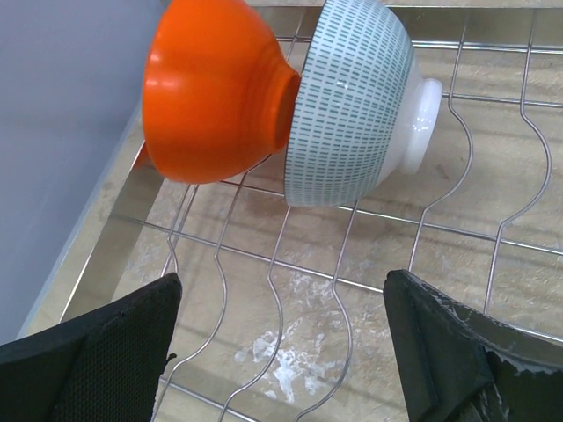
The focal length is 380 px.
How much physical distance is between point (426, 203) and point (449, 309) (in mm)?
164

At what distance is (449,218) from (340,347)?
0.109m

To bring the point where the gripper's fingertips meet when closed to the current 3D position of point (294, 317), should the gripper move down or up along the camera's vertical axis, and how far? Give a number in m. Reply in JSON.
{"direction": "down", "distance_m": 0.045}

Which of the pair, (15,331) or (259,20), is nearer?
(259,20)

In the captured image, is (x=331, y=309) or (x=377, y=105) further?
(x=331, y=309)

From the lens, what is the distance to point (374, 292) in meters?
0.240

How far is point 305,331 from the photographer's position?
0.807ft

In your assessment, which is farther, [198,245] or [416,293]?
[198,245]

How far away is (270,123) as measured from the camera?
0.198 meters

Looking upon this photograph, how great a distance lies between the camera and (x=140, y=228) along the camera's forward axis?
25.9cm

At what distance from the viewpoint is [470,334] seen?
81 mm

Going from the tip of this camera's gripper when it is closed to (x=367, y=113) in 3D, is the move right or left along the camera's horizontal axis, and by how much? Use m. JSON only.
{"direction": "right", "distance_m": 0.031}

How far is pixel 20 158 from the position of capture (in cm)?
33.6

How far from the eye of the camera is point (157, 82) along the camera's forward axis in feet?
0.577

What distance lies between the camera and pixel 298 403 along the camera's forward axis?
0.232 m

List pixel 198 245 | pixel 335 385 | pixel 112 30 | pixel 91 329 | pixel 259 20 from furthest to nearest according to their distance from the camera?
pixel 112 30 > pixel 198 245 > pixel 335 385 > pixel 259 20 > pixel 91 329

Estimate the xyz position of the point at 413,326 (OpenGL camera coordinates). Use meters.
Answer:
(0.040, -0.035, -0.111)

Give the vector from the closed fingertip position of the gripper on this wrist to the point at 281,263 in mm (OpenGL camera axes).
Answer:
(-2, -11, -120)

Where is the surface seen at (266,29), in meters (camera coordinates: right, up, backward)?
(-0.008, 0.096, -0.200)

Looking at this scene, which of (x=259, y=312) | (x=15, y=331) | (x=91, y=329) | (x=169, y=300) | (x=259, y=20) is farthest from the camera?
(x=15, y=331)

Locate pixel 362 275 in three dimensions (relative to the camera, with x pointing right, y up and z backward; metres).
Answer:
(0.054, -0.043, -0.246)

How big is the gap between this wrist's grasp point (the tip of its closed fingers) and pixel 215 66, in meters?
0.105

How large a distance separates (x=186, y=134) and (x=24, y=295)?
0.279m

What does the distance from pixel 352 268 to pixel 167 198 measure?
0.168 metres

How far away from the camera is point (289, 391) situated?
23.6cm

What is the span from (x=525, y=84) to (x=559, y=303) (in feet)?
0.487

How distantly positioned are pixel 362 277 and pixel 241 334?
0.302 ft
